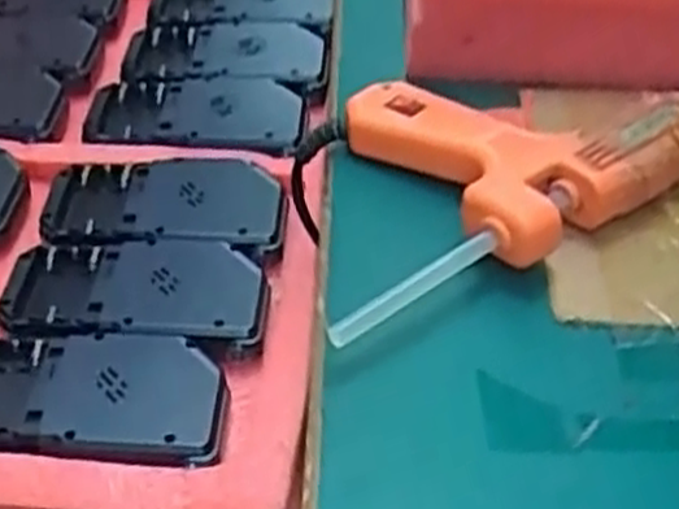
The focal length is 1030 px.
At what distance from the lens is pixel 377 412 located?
33.1cm

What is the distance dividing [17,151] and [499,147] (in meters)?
0.27

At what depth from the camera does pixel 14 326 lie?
439mm

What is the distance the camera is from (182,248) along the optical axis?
1.541 feet

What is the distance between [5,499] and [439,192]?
0.667 ft

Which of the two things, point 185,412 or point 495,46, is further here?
point 495,46

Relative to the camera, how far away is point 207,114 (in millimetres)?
540

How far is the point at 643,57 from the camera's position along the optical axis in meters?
0.47

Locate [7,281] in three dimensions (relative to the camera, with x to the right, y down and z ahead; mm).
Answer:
(-154, 12, 470)

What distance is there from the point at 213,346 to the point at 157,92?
20.3 centimetres

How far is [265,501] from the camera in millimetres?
371

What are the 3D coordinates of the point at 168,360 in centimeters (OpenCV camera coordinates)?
(-6.9, 4.3, 41.3)

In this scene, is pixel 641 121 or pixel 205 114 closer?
pixel 641 121

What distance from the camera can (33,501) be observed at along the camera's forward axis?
37.9cm

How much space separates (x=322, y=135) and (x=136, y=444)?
0.15m

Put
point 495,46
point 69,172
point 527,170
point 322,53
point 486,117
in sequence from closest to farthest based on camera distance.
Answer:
1. point 527,170
2. point 486,117
3. point 495,46
4. point 69,172
5. point 322,53

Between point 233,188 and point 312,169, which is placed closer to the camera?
point 312,169

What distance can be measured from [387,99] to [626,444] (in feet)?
0.57

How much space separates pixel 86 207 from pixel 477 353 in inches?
9.36

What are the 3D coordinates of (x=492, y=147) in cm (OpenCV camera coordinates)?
(5.8, -4.0, 38.9)

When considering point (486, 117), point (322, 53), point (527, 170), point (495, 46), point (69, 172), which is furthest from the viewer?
point (322, 53)

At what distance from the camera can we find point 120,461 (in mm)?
381

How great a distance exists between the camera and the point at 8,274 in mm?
481
